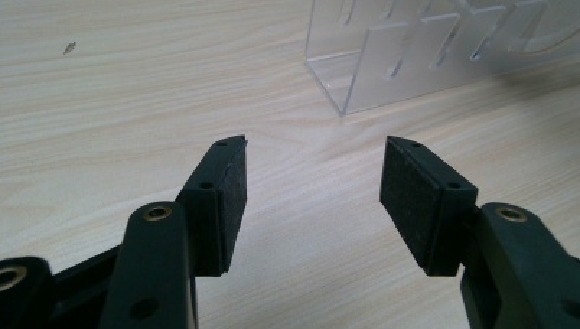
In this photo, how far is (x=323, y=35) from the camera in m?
0.244

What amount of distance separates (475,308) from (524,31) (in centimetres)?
24.0

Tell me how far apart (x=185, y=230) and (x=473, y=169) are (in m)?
0.200

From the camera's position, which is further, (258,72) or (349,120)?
(258,72)

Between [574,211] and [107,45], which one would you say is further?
[107,45]

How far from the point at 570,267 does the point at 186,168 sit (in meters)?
0.174

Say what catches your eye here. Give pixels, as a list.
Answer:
- clear stand (391, 54)

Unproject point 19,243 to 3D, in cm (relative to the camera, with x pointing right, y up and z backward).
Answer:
(-13.2, -3.8, -15.4)

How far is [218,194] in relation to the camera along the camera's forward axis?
0.078m

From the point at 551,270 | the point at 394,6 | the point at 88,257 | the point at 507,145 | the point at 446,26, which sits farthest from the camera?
the point at 394,6

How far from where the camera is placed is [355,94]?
0.684 ft

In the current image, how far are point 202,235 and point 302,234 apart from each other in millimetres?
96

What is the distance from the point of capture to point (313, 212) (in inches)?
6.98

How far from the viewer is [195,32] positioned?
10.52 inches

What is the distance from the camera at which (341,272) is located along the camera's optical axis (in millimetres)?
159

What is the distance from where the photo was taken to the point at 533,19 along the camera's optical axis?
0.216m

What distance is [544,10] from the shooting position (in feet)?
0.691

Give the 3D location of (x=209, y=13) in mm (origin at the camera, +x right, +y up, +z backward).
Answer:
(-73, 138, -286)
